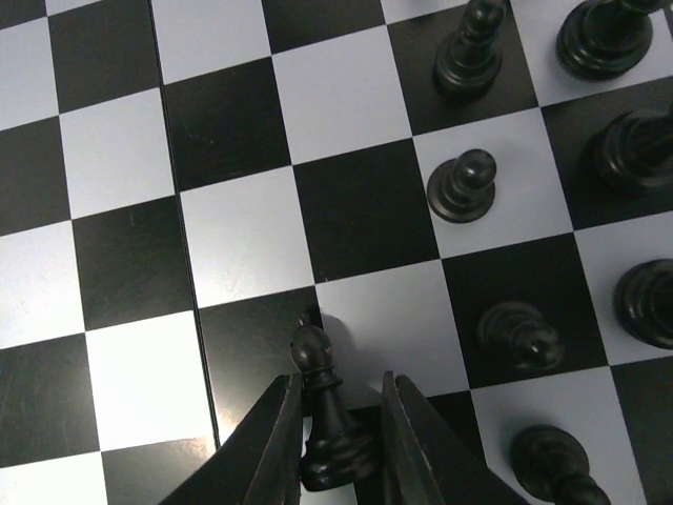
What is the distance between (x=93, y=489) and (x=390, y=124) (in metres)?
0.123

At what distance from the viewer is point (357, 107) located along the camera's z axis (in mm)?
106

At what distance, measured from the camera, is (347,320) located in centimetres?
10.2

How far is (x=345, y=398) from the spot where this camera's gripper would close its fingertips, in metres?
0.005

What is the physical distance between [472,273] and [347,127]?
4.8cm

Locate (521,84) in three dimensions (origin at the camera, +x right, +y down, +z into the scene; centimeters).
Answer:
(4.6, -4.2, 10.1)

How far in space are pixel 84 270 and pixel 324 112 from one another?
7.9cm

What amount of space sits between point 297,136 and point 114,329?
71mm

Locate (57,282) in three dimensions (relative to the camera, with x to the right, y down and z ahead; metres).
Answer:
(-0.077, 0.008, 0.113)

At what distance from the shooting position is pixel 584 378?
0.093 m

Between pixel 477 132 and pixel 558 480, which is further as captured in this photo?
pixel 477 132

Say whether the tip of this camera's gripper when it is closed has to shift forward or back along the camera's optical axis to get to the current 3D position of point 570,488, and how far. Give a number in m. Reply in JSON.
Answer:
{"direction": "back", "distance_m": 0.020}

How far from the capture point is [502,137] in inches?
3.96

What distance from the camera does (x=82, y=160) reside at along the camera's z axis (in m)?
0.116

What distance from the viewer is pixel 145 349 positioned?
0.355 feet

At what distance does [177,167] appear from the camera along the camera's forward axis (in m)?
0.112

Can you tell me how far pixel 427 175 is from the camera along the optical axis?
0.102m

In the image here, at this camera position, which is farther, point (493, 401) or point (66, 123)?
point (66, 123)

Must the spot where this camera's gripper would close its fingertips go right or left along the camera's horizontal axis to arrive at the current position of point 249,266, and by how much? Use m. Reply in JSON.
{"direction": "left", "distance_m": 0.024}

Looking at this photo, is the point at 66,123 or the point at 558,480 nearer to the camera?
the point at 558,480

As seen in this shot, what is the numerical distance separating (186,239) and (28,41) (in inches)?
3.17

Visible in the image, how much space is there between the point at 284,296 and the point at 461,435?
5.4 centimetres

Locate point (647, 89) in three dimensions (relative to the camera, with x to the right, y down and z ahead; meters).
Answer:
(0.075, -0.039, 0.097)

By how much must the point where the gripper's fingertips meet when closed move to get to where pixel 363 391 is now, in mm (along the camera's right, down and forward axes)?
(5, 0, 5)

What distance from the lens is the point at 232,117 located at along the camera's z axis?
111 mm
